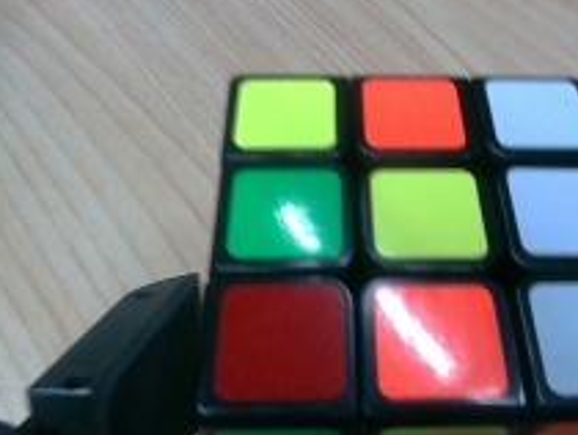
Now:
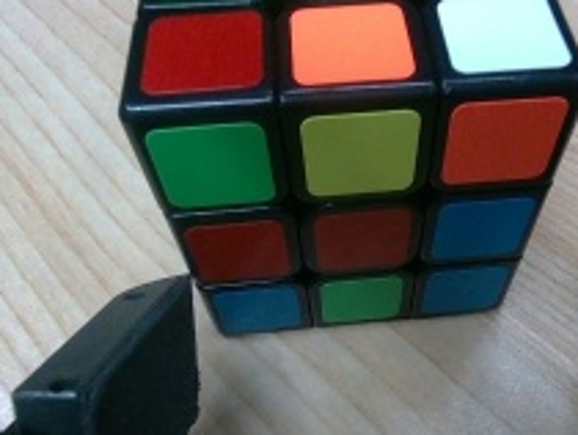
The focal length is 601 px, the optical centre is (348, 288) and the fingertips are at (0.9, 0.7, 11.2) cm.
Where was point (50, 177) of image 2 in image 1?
[82, 318]
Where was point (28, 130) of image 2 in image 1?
[64, 259]
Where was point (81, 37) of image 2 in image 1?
[124, 152]
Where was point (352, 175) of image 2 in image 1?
out of view
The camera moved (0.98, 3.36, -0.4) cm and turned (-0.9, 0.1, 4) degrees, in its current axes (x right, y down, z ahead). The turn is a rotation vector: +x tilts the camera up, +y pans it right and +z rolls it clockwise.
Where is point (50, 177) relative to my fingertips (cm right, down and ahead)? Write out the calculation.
In image 1: (82, 318)
Lens distortion: small
With the camera's turn undone = (82, 318) rotated by (0.9, -0.1, -4) degrees = (83, 327)
Parallax in y = 327 - 177 = 150 px
Pixels from centre = 327 - 288 = 39 px
Depth = (focal length * move down - pixels from centre * move ahead) / parallax = (601 * 3.36 - 39 * (-0.4)) / 150 = (2019.36 - (-15.6)) / 150 = 2034.96 / 150 = 13.6 cm
Right of the camera = (x - centre x) * depth / focal length = (50 - 348) * 13.6 / 601 = -6.7 cm
Down from the camera = (y - centre y) * depth / focal length = (177 - 288) * 13.6 / 601 = -2.5 cm
Offset = (right, down, depth) - fingertips = (-6.7, -2.5, 13.6) - (0.9, 0.7, 11.2) = (-7.6, -3.2, 2.4) cm
Is that point where the fingertips would close? no
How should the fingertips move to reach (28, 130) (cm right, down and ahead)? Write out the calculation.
In image 1: (64, 259)
Lens distortion: small
With the camera's turn undone = (64, 259) rotated by (0.9, -0.1, -4) degrees = (61, 269)
Parallax in y = 269 - 130 = 139 px
Pixels from centre = 269 - 288 = -19 px
Depth = (focal length * move down - pixels from centre * move ahead) / parallax = (601 * 3.36 - (-19) * (-0.4)) / 139 = (2019.36 - 7.6) / 139 = 2011.76 / 139 = 14.5 cm
Right of the camera = (x - centre x) * depth / focal length = (28 - 348) * 14.5 / 601 = -7.7 cm
Down from the camera = (y - centre y) * depth / focal length = (130 - 288) * 14.5 / 601 = -3.8 cm
Offset = (right, down, depth) - fingertips = (-7.7, -3.8, 14.5) - (0.9, 0.7, 11.2) = (-8.6, -4.5, 3.3) cm
Is that point where the fingertips would close? no
